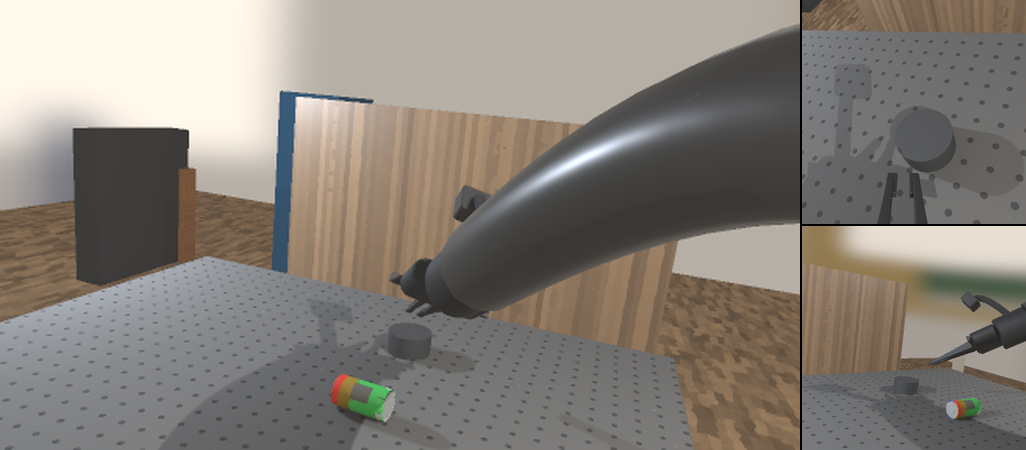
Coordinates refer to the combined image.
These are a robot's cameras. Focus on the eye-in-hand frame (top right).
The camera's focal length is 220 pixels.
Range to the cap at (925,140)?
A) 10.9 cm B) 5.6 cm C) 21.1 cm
C
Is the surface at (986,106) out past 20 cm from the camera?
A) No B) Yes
B
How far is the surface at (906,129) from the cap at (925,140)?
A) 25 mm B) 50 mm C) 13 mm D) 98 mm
A
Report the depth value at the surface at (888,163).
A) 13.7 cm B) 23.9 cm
B
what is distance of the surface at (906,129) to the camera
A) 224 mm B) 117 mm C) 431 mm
A
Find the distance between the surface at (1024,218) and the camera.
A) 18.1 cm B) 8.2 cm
A
